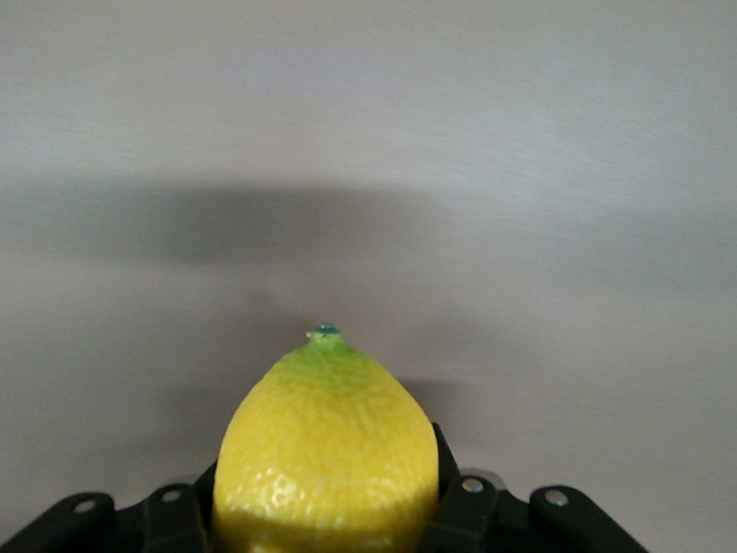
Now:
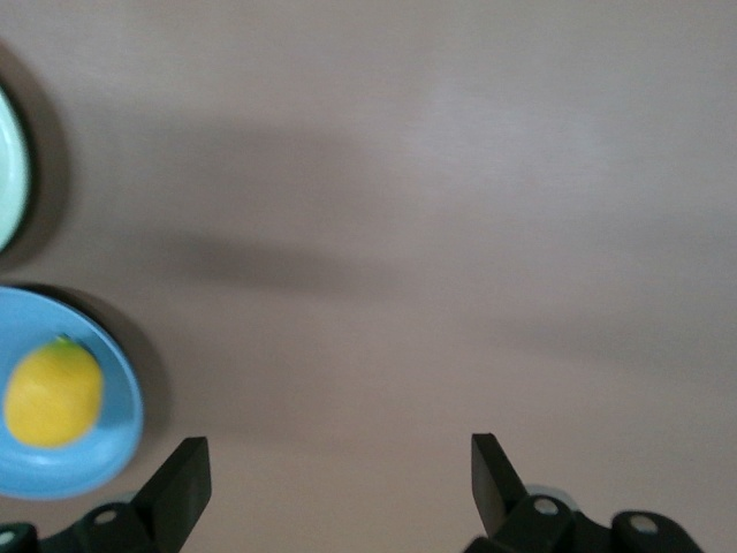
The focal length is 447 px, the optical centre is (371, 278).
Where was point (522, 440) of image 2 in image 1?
out of view
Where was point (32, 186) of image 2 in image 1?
out of view
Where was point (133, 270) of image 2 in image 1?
out of view
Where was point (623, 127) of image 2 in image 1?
out of view
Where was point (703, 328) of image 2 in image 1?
out of view
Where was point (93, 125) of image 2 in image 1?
out of view
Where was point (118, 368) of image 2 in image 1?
out of view
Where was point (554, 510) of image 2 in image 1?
on the gripper
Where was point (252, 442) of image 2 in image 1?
out of view
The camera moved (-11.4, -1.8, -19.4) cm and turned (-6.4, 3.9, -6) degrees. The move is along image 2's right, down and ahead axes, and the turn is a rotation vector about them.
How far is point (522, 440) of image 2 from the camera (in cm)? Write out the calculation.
Same point in image 1: out of view, so can't triangulate
Depth ≈ 41.8 cm
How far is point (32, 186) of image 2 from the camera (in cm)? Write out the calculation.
Same point in image 1: out of view, so can't triangulate
Depth ≈ 34.5 cm
